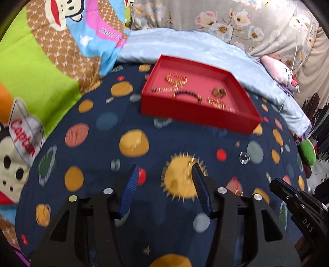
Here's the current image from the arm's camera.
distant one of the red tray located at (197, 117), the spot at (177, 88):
The spot at (177, 88).
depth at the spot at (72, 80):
217 mm.
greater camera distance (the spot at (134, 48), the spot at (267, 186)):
The spot at (134, 48).
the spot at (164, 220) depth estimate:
129 mm.
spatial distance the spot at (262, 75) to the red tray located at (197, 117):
808 mm.
